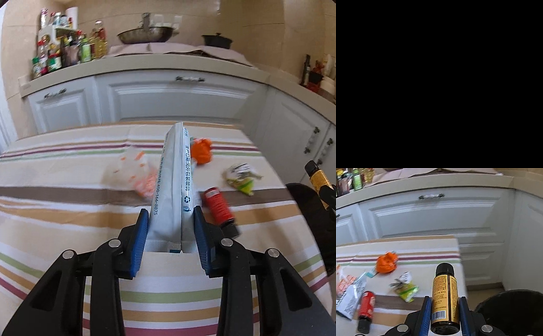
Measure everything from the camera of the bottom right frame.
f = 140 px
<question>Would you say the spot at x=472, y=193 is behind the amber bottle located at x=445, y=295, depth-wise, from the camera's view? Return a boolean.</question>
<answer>true</answer>
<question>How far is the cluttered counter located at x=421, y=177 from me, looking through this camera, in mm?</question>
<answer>I'd estimate 591 mm.</answer>
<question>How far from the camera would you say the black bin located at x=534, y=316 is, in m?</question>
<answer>Roughly 0.283 m from the viewpoint.</answer>
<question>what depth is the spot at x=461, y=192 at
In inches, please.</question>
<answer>Approximately 25.1 in.</answer>
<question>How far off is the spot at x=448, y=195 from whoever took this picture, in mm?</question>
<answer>Close to 645 mm.</answer>
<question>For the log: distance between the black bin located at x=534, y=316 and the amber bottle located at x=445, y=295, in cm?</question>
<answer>I'd say 31.6 cm.</answer>
